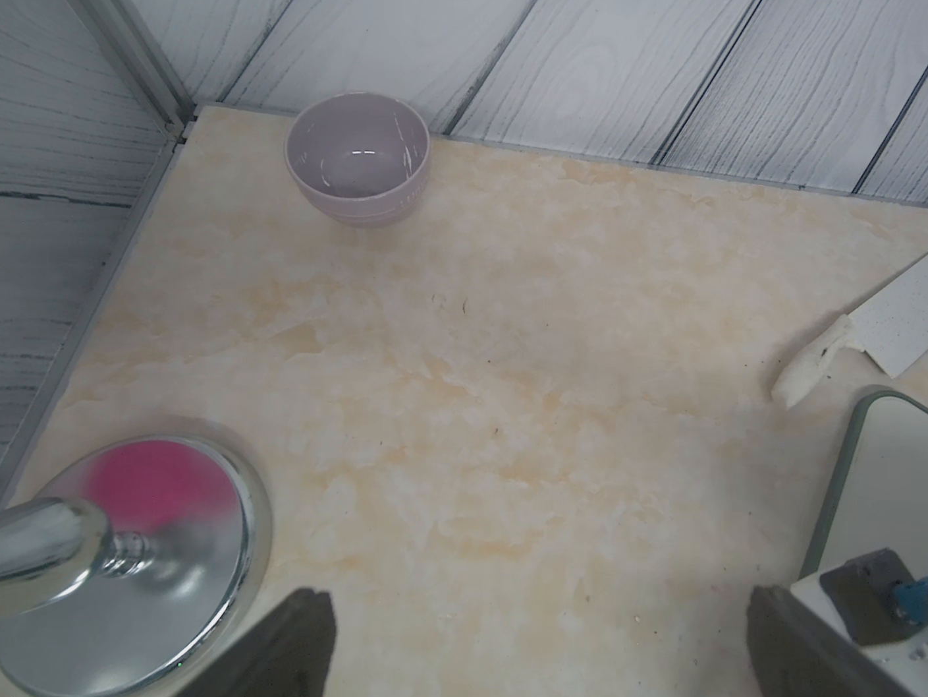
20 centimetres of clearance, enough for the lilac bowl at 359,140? Yes.
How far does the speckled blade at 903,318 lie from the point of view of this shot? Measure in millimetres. 430
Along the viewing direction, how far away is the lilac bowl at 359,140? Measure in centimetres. 40.1
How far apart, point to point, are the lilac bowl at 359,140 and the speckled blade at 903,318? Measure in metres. 0.541
